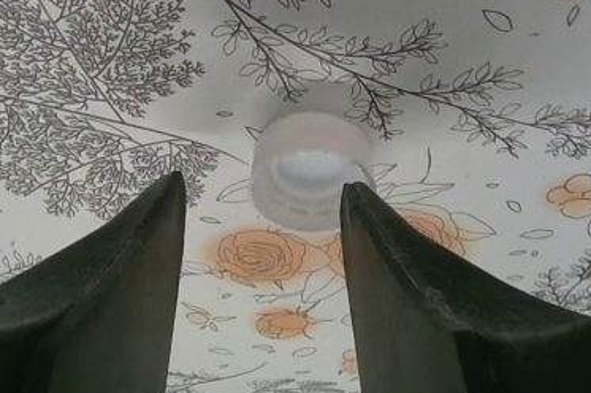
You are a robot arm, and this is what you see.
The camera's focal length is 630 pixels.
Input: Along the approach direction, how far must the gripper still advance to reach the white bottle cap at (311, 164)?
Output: 1 cm
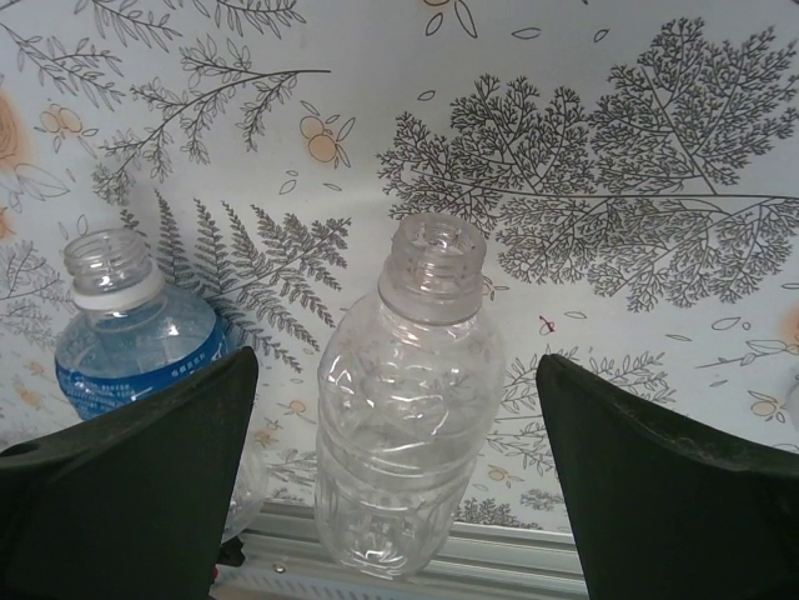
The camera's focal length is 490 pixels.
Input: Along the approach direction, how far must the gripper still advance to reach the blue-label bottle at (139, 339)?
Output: 3 cm
